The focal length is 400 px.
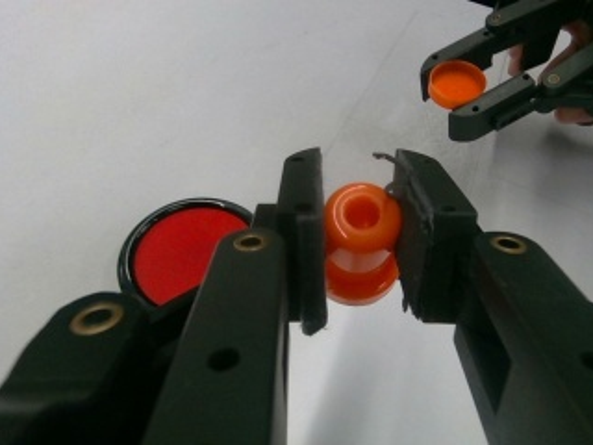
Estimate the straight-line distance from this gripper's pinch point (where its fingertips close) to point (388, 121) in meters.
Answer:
0.187

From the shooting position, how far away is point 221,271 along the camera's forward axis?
0.066 m

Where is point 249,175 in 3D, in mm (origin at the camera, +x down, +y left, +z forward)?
(-27, 27, 235)

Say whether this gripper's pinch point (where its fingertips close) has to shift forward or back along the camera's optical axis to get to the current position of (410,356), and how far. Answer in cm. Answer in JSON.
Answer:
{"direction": "forward", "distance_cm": 7.2}

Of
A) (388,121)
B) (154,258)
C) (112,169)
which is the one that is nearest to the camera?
(154,258)

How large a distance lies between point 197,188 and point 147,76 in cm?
10.4

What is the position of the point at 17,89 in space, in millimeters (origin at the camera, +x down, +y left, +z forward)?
(-81, 169, 258)

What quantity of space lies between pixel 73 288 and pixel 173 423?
16.9cm

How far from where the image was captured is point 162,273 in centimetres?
18.1

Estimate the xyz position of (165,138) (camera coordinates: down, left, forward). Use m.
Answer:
(-0.050, 0.077, 0.246)

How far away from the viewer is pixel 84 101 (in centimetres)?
25.8

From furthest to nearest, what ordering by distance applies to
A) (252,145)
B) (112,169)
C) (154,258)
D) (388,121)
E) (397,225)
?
(388,121)
(252,145)
(112,169)
(154,258)
(397,225)

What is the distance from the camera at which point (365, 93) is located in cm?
29.1

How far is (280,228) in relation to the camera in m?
0.078

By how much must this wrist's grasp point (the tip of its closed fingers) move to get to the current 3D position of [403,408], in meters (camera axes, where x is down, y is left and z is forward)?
(0.083, -0.031, 0.058)

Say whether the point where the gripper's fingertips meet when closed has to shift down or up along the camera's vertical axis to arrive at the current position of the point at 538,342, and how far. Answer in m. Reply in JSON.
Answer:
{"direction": "down", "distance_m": 0.020}

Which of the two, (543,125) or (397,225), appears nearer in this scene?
(397,225)

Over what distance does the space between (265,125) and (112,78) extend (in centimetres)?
10.6

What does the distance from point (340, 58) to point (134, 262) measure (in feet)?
0.733

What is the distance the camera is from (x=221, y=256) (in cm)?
6.9

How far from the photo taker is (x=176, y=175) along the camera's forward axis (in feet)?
0.755

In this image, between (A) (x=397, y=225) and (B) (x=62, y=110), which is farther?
(B) (x=62, y=110)

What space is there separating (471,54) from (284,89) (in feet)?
0.434

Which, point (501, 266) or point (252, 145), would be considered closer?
point (501, 266)

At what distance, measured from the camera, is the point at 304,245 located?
0.077 m

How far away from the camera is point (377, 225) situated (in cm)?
9.5

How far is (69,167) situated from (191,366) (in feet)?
0.702
